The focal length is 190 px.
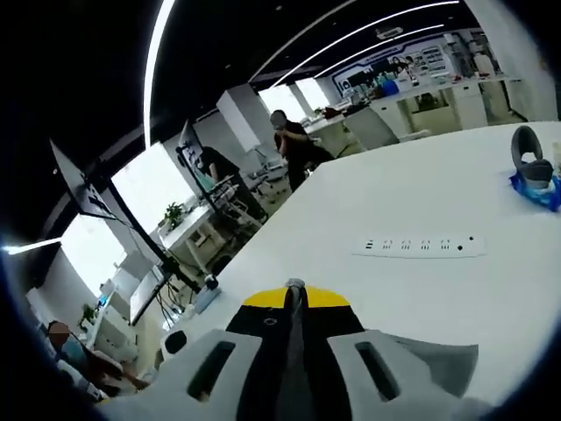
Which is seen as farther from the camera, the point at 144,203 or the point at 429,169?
the point at 144,203

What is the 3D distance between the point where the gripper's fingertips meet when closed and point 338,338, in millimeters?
74

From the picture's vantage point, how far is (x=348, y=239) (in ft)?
1.410

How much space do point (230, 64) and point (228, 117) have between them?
4.861 feet

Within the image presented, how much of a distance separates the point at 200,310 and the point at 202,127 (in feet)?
15.677

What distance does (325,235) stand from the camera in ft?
1.620

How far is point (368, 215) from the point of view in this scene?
0.458 meters

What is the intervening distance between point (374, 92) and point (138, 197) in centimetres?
532.9

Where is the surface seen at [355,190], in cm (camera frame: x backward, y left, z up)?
(-59.9, -21.8, 4.5)

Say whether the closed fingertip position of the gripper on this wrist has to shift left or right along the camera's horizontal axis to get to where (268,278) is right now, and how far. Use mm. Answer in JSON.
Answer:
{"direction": "left", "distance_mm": 71}

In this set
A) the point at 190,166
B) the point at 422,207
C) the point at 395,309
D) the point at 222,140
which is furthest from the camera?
the point at 222,140

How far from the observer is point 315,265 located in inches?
16.39

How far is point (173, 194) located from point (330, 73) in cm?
592.2

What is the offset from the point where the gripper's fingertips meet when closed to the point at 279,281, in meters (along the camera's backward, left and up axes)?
(-0.307, 0.041, -0.137)

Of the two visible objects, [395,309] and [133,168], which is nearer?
[395,309]

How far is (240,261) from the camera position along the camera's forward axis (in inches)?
24.27

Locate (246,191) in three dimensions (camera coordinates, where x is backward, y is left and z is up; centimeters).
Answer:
(-246.7, 59.9, 17.0)

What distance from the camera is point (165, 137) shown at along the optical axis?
145.86 inches

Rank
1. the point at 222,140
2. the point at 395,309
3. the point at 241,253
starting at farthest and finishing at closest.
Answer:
the point at 222,140
the point at 241,253
the point at 395,309

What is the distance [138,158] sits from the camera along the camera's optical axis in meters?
3.216

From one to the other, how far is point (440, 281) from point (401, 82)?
3.062m

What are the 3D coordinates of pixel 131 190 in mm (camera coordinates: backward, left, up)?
(-3107, 3687, 309)

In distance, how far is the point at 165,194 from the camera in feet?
11.922

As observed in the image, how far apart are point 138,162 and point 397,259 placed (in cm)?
495.7

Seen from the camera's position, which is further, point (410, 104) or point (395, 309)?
point (410, 104)

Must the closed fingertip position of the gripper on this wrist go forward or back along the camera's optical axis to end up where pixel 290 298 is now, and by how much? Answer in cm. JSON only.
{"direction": "back", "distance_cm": 3.6}

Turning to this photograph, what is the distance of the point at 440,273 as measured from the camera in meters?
0.216
